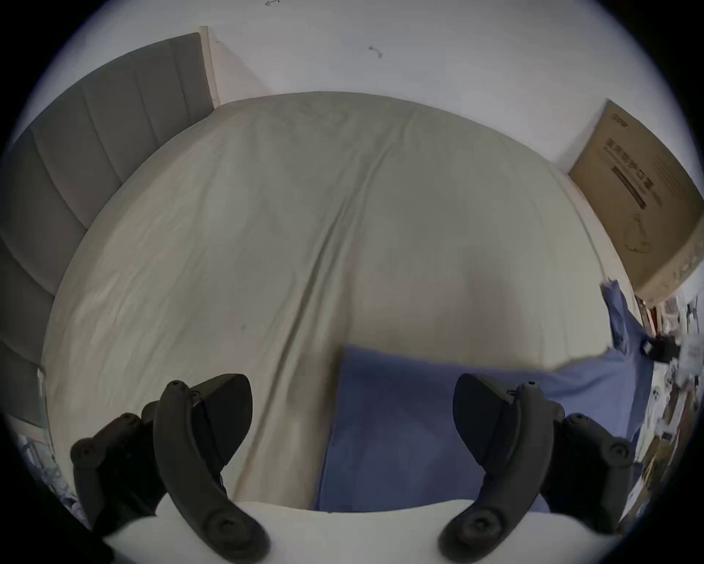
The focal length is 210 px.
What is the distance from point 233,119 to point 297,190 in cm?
42.0

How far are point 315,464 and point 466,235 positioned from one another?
0.233 meters

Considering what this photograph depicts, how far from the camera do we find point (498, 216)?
217mm

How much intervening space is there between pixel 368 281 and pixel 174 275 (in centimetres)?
17.8

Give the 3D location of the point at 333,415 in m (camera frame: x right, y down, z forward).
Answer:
(-0.012, 0.081, 0.111)

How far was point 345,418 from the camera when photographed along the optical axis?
11.0 centimetres

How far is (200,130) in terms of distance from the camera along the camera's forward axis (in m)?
0.340

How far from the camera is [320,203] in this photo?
19.7 cm

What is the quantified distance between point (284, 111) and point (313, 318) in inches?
19.75

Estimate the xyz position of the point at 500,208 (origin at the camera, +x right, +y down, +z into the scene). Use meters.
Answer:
(0.204, -0.103, 0.228)

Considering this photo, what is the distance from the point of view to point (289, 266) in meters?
0.159

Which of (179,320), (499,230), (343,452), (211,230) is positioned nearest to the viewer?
(343,452)

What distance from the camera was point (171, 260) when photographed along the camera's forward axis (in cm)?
15.5

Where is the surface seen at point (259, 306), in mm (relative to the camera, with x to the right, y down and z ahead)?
(-68, 17, 142)

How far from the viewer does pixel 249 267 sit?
15.7 centimetres

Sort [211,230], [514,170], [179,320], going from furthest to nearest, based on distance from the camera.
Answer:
[514,170]
[211,230]
[179,320]

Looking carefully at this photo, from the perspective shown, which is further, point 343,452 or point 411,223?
point 411,223

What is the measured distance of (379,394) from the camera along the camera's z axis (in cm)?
11.8

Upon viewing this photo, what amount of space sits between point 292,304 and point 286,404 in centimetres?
6.9

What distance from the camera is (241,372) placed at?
0.388 ft

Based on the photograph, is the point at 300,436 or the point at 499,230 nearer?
the point at 300,436

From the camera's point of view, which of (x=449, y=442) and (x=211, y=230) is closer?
(x=449, y=442)

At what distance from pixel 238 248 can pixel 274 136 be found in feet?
0.822
